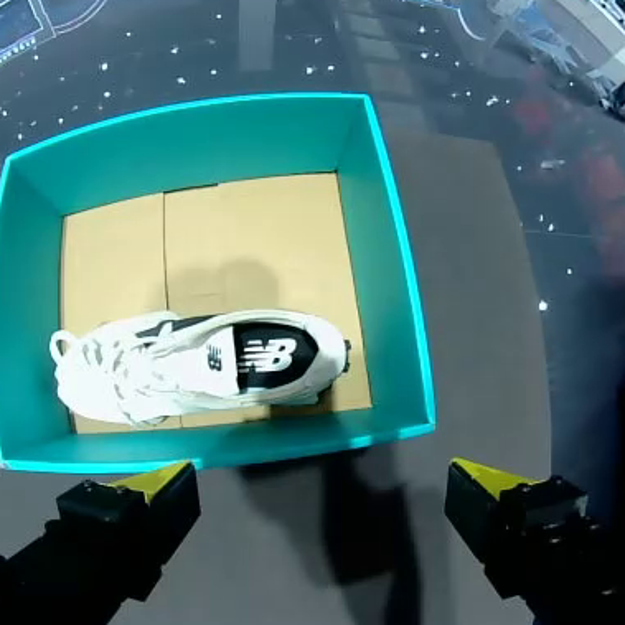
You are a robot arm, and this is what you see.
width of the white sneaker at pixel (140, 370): 2.9 inches
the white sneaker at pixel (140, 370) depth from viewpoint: 10.5 inches
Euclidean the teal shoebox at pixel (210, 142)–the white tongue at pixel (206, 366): 8.7 inches
